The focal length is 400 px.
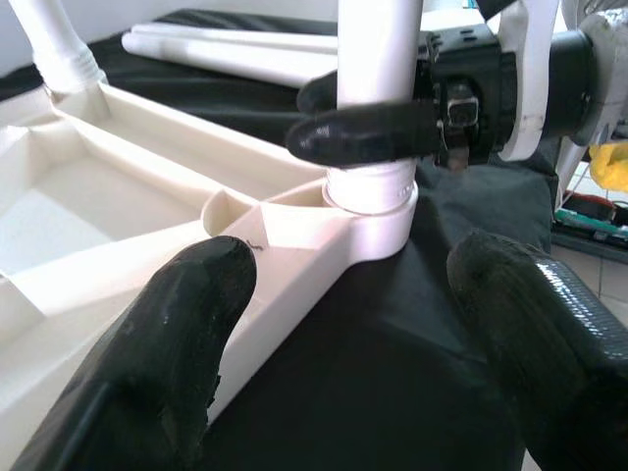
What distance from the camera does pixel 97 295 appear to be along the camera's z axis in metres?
0.206

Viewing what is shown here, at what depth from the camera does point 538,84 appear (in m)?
0.163

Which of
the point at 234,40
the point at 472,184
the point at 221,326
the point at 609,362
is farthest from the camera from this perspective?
the point at 234,40

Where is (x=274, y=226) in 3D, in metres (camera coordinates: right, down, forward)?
(-0.024, -0.005, 0.222)

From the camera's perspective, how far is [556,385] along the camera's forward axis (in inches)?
2.50

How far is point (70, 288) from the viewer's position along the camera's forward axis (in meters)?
0.204

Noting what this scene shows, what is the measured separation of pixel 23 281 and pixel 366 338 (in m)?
0.175

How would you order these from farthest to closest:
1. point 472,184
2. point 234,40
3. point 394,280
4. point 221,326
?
point 234,40
point 472,184
point 394,280
point 221,326

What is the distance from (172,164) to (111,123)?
129mm

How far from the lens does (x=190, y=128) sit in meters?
0.297

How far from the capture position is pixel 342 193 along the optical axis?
20.7 centimetres

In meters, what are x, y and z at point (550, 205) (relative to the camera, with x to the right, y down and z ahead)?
(0.158, -0.021, 0.270)

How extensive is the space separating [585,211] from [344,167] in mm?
913

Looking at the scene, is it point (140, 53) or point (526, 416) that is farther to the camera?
point (140, 53)

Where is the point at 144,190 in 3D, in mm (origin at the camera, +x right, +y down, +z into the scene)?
(-117, -31, 270)

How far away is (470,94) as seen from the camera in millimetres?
167

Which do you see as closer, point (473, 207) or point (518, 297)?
point (518, 297)

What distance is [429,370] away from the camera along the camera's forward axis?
187 millimetres

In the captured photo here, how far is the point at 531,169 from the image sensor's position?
28.9cm

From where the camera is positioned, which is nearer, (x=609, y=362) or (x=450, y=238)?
(x=609, y=362)

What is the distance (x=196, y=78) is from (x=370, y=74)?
28.4 cm

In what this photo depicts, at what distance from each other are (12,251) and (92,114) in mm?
159

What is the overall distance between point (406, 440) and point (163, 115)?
27.9 cm
